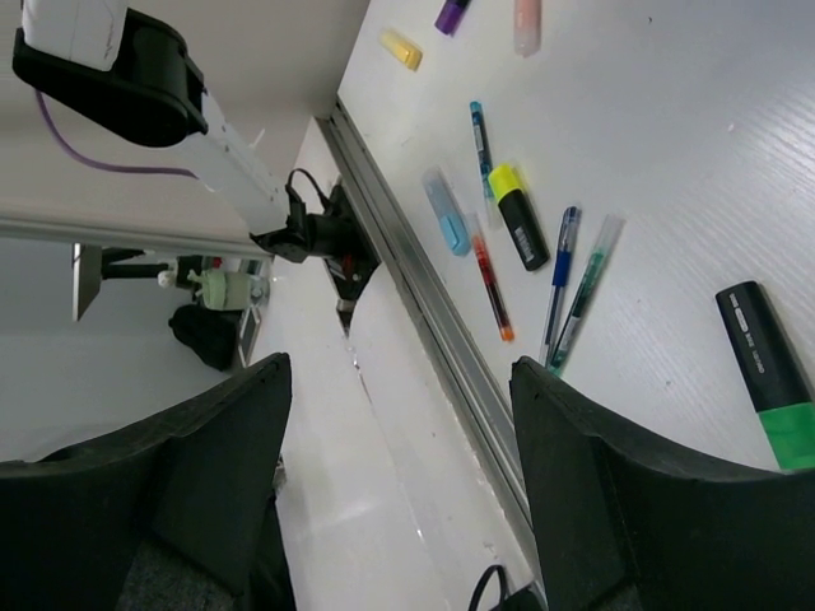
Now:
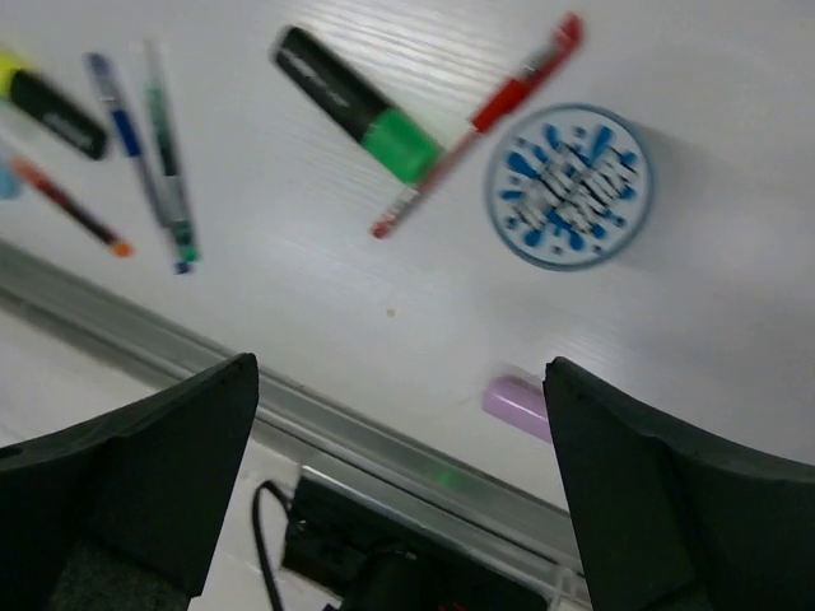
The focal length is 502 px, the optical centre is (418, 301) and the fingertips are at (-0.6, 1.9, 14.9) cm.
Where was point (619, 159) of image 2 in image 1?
out of view
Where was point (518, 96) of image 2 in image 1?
out of view
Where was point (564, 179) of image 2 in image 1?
out of view
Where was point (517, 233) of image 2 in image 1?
out of view
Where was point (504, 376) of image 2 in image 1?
out of view
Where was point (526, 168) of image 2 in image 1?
out of view
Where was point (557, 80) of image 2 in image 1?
out of view
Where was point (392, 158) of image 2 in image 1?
[783, 442]
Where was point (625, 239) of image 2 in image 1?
out of view
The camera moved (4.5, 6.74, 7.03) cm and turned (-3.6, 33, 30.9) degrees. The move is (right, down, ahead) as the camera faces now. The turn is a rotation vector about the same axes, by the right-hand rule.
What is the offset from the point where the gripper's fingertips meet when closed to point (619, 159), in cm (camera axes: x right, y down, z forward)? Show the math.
In image 1: out of view, so can't triangulate
Estimated depth ~ 18.1 cm
Right of the camera = (x - centre x) * depth / focal length = (619 - 418) * 18.1 / 502 = 7.2 cm
Down from the camera = (y - centre y) * depth / focal length = (159 - 301) * 18.1 / 502 = -5.1 cm
From the fingertips = (right, down, depth) - fingertips = (7.2, -5.1, 18.1) - (-0.6, 1.9, 14.9) = (7.8, -7.0, 3.2) cm
Between the fingers? no
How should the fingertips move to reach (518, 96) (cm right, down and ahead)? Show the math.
In image 1: out of view, so can't triangulate
Estimated depth ~ 24.4 cm
Right of the camera = (x - centre x) * depth / focal length = (518 - 418) * 24.4 / 502 = 4.9 cm
Down from the camera = (y - centre y) * depth / focal length = (96 - 301) * 24.4 / 502 = -10.0 cm
From the fingertips = (right, down, depth) - fingertips = (4.9, -10.0, 24.4) - (-0.6, 1.9, 14.9) = (5.5, -11.9, 9.5) cm
Between the fingers? no
